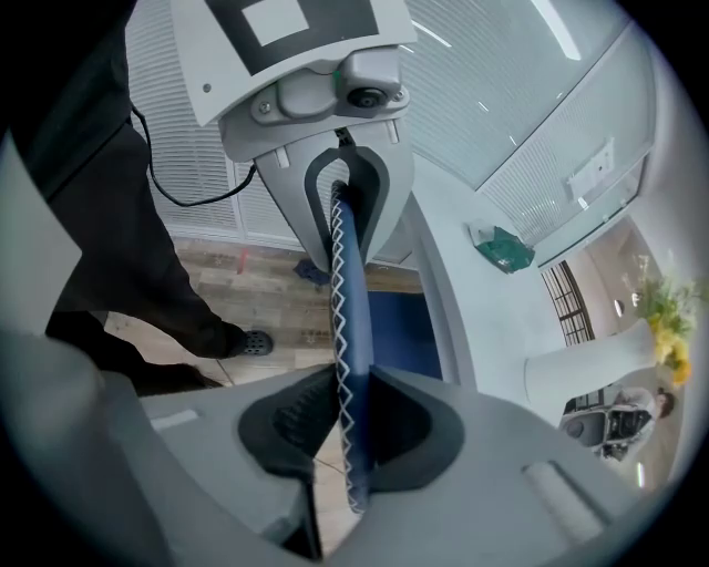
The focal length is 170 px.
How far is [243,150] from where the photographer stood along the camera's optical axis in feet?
0.22

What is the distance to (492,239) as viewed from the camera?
28.1 centimetres

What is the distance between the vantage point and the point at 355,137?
0.265 ft

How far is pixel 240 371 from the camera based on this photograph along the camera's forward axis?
644 millimetres

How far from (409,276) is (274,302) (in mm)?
1027

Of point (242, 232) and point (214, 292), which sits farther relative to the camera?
point (242, 232)

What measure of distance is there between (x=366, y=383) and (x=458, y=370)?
0.17 meters

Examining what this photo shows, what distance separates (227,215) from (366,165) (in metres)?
0.97

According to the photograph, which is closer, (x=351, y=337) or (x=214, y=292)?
(x=351, y=337)

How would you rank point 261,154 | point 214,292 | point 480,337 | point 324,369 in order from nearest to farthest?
point 261,154, point 324,369, point 480,337, point 214,292

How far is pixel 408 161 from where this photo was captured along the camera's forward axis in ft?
0.32

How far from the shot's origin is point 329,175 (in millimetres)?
636

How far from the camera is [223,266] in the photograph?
0.82 meters

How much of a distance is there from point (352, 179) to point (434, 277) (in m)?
0.21

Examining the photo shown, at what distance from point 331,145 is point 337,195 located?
0.167 ft

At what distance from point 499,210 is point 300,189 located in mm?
1121

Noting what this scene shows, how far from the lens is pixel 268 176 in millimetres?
82

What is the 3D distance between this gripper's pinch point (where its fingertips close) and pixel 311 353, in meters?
0.82

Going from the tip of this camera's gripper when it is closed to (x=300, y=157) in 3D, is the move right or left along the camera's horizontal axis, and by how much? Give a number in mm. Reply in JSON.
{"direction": "left", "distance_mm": 24}

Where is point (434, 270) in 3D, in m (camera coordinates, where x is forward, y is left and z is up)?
(0.251, -0.126, 0.019)

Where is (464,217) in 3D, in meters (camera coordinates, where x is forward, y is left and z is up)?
(0.384, -0.291, 0.174)

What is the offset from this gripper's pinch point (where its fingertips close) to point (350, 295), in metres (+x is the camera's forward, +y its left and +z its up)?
(0.003, -0.004, 0.045)

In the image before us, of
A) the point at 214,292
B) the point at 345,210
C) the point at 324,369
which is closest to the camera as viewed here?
the point at 324,369

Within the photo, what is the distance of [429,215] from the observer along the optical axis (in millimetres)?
295

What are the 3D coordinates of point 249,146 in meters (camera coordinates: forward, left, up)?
(0.066, 0.057, 0.073)

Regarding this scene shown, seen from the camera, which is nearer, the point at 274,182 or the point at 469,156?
the point at 274,182

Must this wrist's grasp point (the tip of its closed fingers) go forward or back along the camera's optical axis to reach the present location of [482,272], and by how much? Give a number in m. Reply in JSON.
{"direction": "forward", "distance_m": 0.176}
